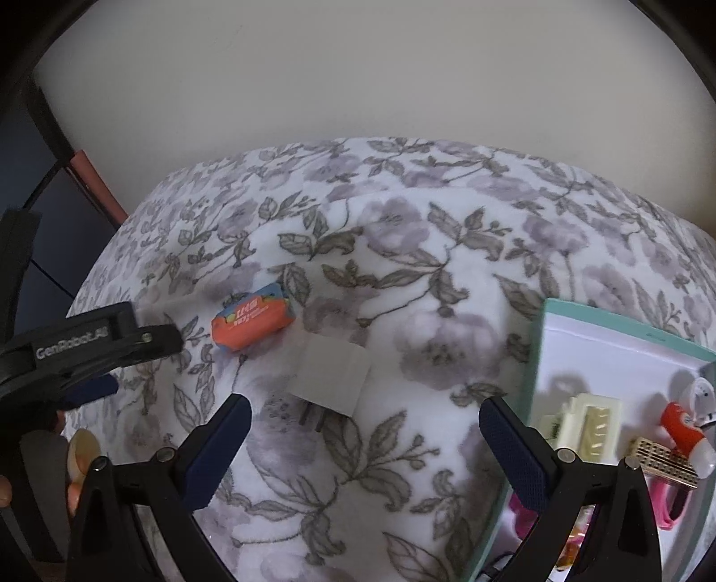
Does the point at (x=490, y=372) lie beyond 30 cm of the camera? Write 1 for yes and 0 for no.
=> 0
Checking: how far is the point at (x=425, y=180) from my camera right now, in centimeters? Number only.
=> 26.8
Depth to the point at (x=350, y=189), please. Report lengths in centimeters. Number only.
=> 28.6
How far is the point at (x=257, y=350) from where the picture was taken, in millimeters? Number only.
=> 208
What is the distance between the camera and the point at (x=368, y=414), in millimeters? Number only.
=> 168
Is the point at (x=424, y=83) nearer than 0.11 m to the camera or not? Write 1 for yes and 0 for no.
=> 0
